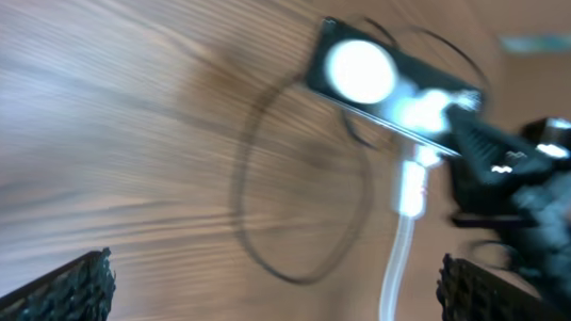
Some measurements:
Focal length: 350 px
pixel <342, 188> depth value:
549 millimeters
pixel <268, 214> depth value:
452 millimeters
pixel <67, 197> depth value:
291 millimeters
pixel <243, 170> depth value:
413 millimeters
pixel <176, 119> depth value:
347 millimeters
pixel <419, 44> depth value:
652 millimeters
